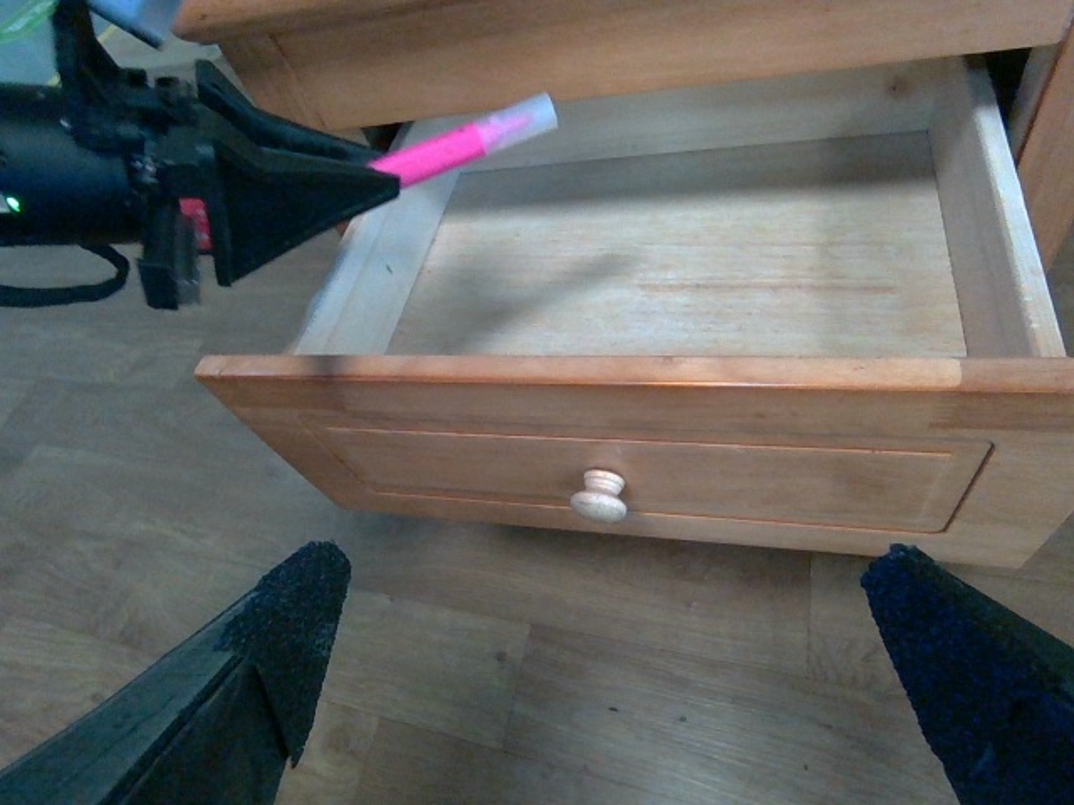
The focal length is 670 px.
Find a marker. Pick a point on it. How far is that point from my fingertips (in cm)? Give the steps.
Where the fingertips would meet: pixel (590, 561), depth ≈ 10.0 cm
Marker: pixel (462, 141), depth ≈ 28.9 cm
Forward = object depth - fingertip depth = 28.9 - 10.0 = 18.9 cm
Right of the fingertips ≈ -4.1 cm
Down from the fingertips ≈ -14.0 cm
Total distance = √(forward² + right² + down²) = √(18.9² + (-4.1)² + (-14.0)²) = 23.9 cm
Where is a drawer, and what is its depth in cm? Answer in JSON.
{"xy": [739, 485], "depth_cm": 29.4}
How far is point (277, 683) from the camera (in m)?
0.080
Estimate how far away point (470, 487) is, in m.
0.356
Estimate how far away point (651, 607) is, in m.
0.603
